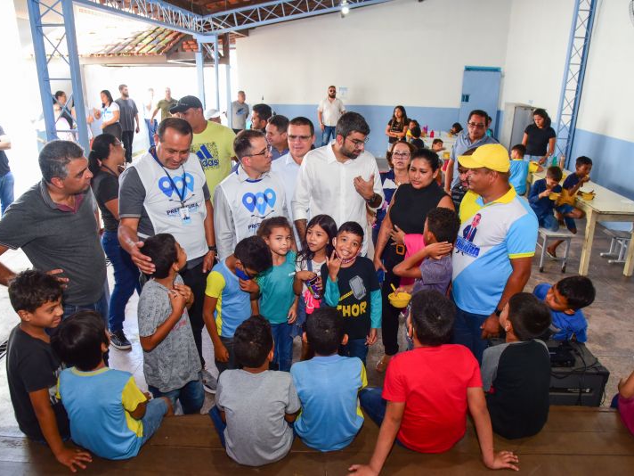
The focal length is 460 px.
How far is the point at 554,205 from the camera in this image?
5.21 metres

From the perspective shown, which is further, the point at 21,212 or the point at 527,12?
the point at 527,12

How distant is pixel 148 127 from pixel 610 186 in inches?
481

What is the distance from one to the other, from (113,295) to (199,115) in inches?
59.5

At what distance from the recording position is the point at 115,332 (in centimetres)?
354

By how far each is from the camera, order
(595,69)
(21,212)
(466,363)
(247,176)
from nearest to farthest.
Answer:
(466,363) → (21,212) → (247,176) → (595,69)

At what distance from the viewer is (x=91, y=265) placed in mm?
2551

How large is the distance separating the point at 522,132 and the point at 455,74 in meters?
2.85

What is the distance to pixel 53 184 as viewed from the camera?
232cm

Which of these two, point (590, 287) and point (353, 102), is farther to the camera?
point (353, 102)

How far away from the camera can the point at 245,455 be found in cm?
195

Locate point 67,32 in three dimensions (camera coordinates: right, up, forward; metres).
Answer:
(-2.87, 2.36, 5.32)

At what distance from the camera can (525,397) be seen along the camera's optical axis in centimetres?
201

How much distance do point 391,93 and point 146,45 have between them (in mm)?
7660

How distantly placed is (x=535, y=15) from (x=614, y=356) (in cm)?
900

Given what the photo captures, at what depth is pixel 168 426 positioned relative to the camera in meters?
2.24

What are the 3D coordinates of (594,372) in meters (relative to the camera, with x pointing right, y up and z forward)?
(1.51, -0.73, 2.50)

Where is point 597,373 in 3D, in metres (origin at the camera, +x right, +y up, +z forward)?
(1.53, -0.74, 2.50)

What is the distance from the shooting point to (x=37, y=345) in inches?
75.8

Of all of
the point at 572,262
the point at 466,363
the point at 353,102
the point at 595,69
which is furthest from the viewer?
the point at 353,102

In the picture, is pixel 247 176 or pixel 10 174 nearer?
pixel 247 176

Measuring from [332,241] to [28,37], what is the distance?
12831mm

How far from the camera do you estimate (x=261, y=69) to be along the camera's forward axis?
14.2 metres
